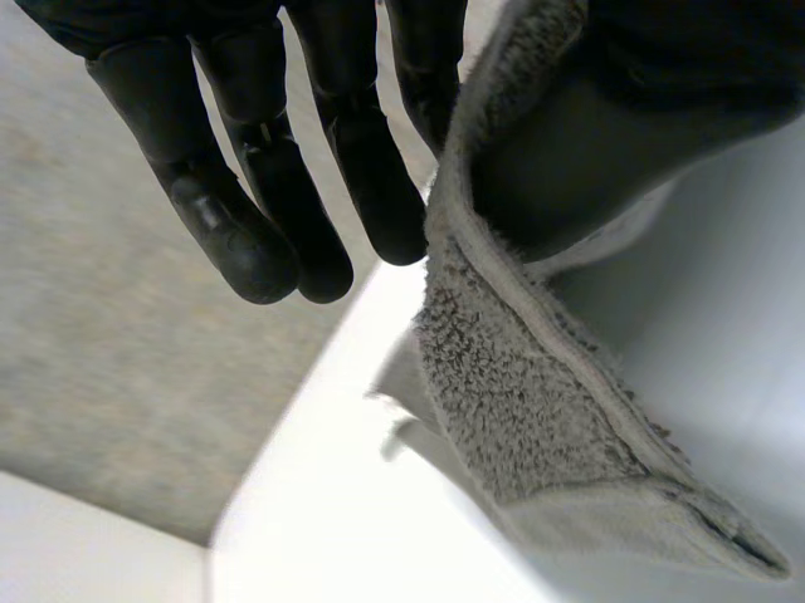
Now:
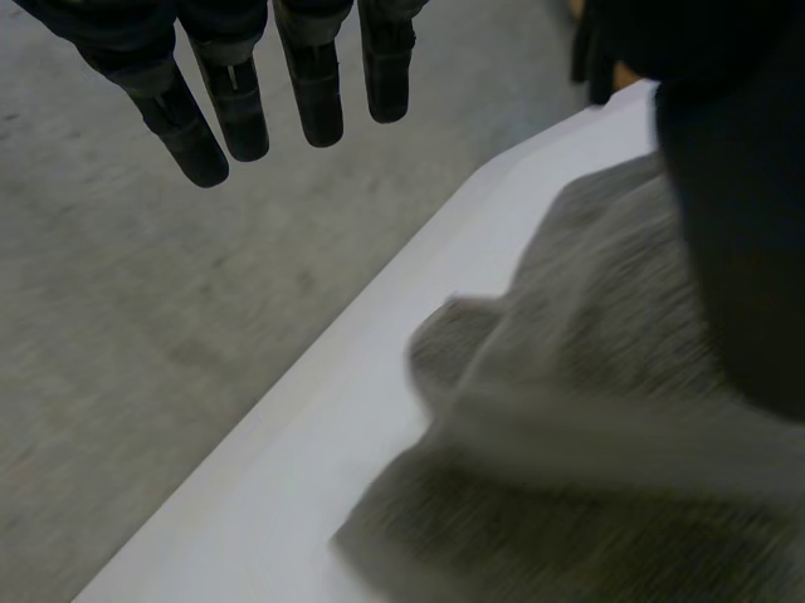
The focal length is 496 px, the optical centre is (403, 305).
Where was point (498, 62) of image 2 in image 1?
out of view
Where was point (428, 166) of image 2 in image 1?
out of view
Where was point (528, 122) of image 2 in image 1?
out of view
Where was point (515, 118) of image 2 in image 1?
out of view
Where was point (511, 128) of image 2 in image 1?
out of view
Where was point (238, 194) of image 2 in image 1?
out of view
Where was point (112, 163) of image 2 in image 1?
out of view
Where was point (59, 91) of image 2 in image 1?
out of view
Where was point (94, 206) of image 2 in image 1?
out of view
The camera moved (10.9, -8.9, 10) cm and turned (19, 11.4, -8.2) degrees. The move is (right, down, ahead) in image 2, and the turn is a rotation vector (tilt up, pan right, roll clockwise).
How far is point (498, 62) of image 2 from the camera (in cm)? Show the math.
Same point in image 1: out of view, so can't triangulate
Estimated depth ≈ 102.0 cm
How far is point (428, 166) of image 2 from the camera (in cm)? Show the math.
Same point in image 1: out of view, so can't triangulate
Estimated depth ≈ 87.0 cm
